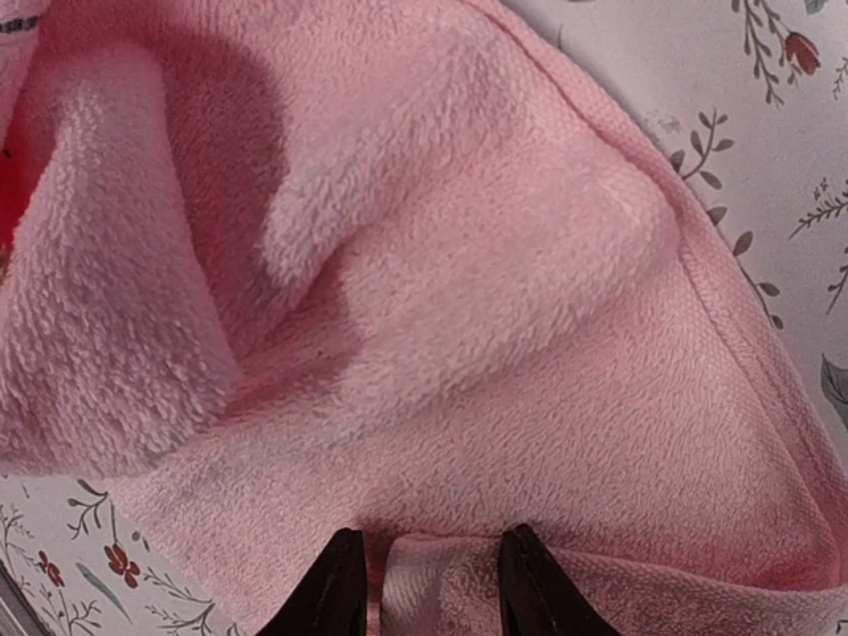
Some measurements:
To aim directly at the pink towel at (437, 305), the end effector must shift, in its own camera frame, up.
Along the gripper's pointing direction, the pink towel at (437, 305) lies ahead of the fingertips by 0.011 m.
